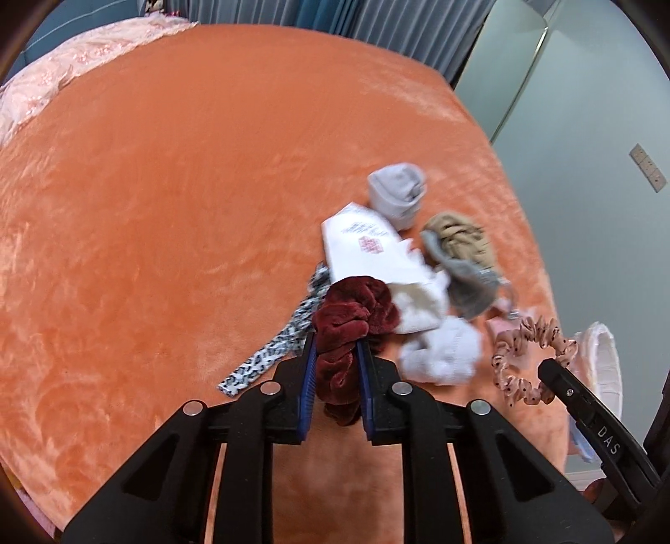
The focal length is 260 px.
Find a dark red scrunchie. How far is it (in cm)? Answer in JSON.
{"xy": [352, 318], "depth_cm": 11.2}
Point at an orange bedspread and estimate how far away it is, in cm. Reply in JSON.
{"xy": [168, 209], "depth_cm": 20.6}
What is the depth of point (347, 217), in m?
0.216
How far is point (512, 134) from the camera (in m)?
1.366
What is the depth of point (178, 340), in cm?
15.6
